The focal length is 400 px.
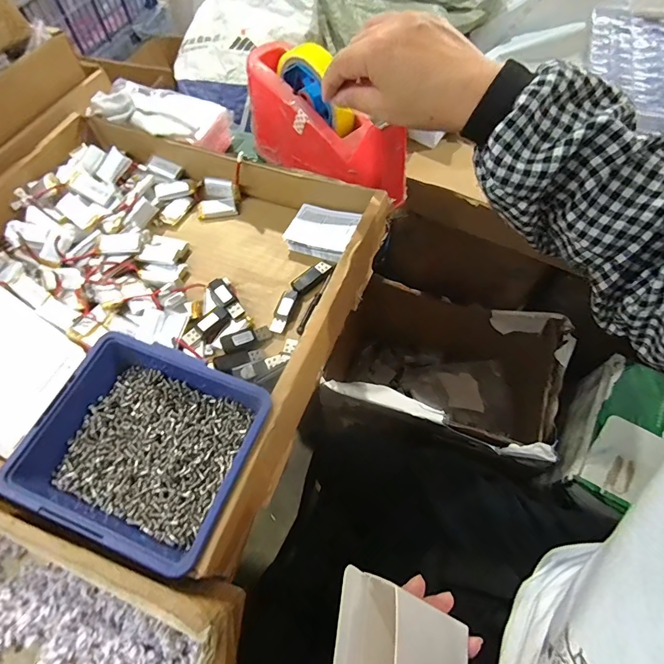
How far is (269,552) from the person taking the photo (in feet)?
3.082

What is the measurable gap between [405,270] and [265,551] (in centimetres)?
72.7

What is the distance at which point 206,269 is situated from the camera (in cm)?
41.1

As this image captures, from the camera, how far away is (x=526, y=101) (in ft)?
0.797

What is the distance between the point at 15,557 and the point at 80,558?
0.272ft

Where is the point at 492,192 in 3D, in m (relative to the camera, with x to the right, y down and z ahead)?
(0.110, -0.095, 0.275)

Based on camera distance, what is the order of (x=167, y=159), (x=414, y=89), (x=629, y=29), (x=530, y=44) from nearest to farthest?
(x=414, y=89)
(x=167, y=159)
(x=629, y=29)
(x=530, y=44)

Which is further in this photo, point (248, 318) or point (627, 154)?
point (248, 318)

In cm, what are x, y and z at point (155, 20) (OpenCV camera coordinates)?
(-60.0, -105.8, 136.4)

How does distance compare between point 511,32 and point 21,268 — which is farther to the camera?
point 511,32

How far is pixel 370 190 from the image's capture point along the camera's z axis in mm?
383

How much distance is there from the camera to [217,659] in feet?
0.752

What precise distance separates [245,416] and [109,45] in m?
1.552

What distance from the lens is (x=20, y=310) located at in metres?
0.368

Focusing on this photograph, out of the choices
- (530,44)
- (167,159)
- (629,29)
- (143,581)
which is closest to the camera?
(143,581)

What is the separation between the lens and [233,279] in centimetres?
40.2

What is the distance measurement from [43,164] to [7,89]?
9.0 cm

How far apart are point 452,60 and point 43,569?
1.429 ft

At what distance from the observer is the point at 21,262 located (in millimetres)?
391

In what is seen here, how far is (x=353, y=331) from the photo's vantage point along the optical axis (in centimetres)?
104.7

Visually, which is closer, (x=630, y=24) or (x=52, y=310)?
(x=52, y=310)

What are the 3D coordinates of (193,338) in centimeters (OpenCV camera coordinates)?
(-12.1, 0.5, 35.1)

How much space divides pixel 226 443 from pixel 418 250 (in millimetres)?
679
